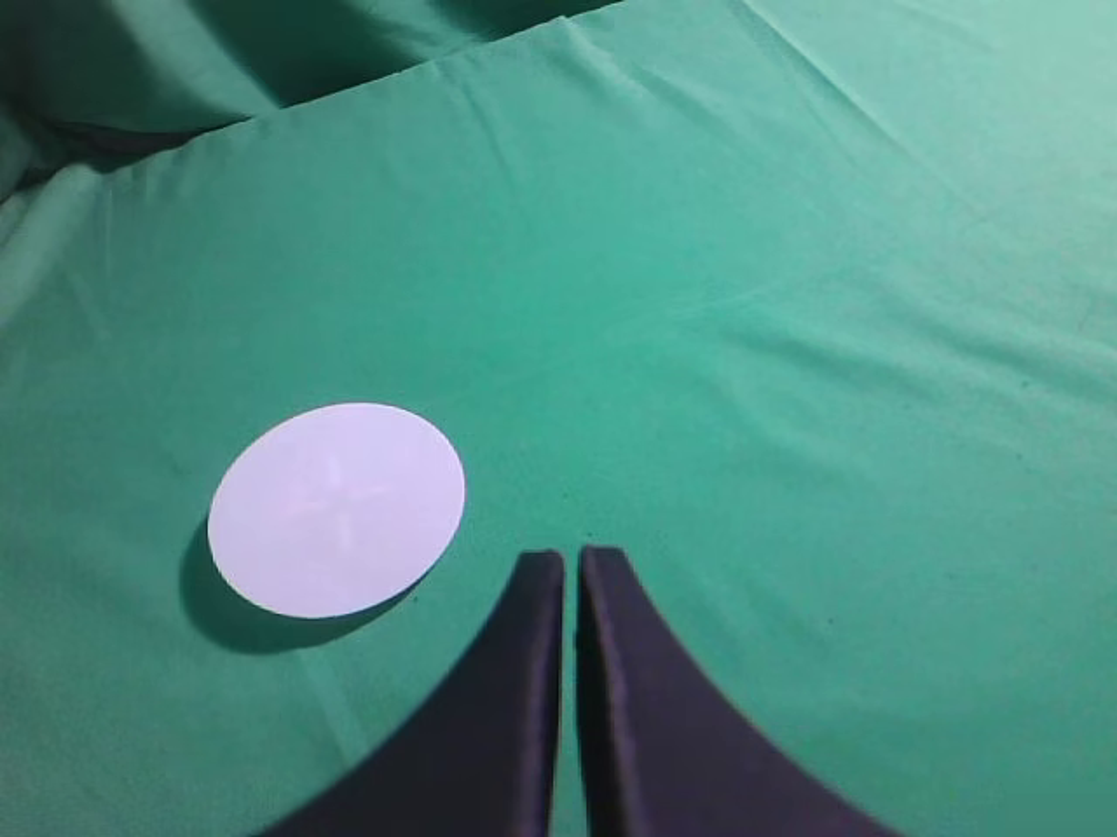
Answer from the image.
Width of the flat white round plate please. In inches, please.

4.7 inches

